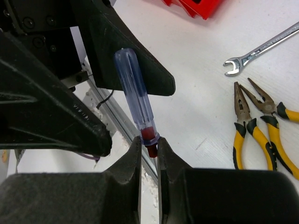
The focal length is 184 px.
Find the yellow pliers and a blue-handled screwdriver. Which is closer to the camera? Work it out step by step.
Yellow pliers: at (239, 149), depth ≈ 28.3 cm
Blue-handled screwdriver: at (134, 100), depth ≈ 12.6 cm
Comparison: 12.6 < 28.3
Answer: blue-handled screwdriver
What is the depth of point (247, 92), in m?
0.294
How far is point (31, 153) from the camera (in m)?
0.803
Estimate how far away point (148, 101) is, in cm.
13.0
